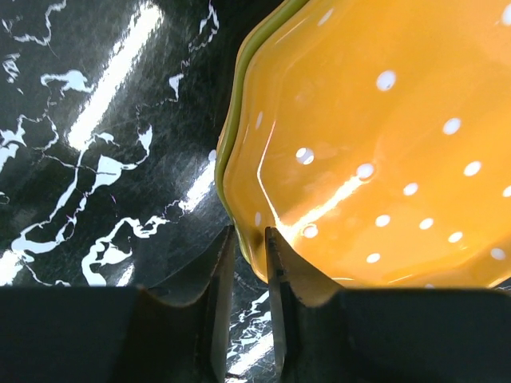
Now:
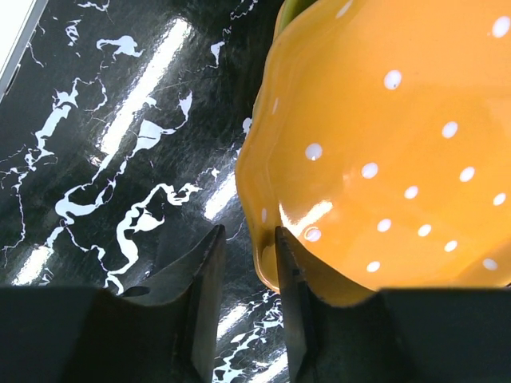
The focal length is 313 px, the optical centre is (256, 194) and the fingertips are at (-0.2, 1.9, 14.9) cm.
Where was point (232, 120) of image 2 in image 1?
[197, 153]
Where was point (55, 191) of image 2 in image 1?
[10, 231]
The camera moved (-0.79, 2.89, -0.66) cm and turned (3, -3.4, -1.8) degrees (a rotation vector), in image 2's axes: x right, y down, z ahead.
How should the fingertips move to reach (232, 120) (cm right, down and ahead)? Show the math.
Match in image 1: (197, 153)
Lens distortion: small
Without the rotation = (197, 153) rotated by (-3, 3.4, 1.8) degrees = (217, 168)
Parallax in y = 168 - 120 = 48 px
Pixels from centre = 168 - 194 = -26 px
Depth = (focal length * move down - pixels from centre * move ahead) / parallax = (313 * 2.89 - (-26) * (-0.66)) / 48 = (904.57 - 17.16) / 48 = 887.41 / 48 = 18.5 cm
Right of the camera = (x - centre x) * depth / focal length = (232 - 256) * 18.5 / 313 = -1.4 cm
Down from the camera = (y - centre y) * depth / focal length = (120 - 194) * 18.5 / 313 = -4.4 cm
From the fingertips = (right, down, depth) - fingertips = (-1.4, -4.4, 18.5) - (-0.2, 1.9, 14.9) = (-1.2, -6.3, 3.6) cm
Would closing now pinch that exact spot? no
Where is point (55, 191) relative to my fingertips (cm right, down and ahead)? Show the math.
Match in image 1: (10, 231)
Lens distortion: small
Without the rotation = (10, 231) rotated by (-3, 3.4, 1.8) degrees = (36, 239)
Parallax in y = 239 - 191 = 48 px
Pixels from centre = 239 - 194 = 45 px
Depth = (focal length * move down - pixels from centre * move ahead) / parallax = (313 * 2.89 - 45 * (-0.66)) / 48 = (904.57 - (-29.7)) / 48 = 934.27 / 48 = 19.5 cm
Right of the camera ≈ -12.7 cm
Down from the camera ≈ -0.2 cm
From the fingertips = (right, down, depth) - fingertips = (-12.7, -0.2, 19.5) - (-0.2, 1.9, 14.9) = (-12.5, -2.1, 4.6) cm
Would closing now pinch that exact spot? no
